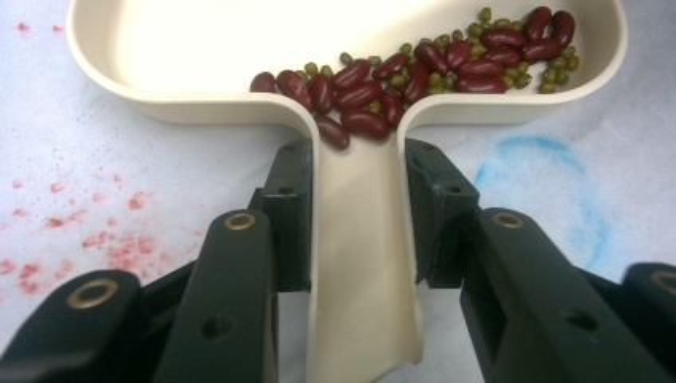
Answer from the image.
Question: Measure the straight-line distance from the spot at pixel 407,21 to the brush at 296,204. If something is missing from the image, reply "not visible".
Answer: not visible

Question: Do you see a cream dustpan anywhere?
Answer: yes

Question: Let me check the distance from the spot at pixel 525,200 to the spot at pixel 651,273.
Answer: around 6.6 centimetres

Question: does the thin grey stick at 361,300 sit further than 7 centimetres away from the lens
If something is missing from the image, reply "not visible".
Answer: not visible

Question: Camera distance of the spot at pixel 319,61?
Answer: around 11.6 centimetres

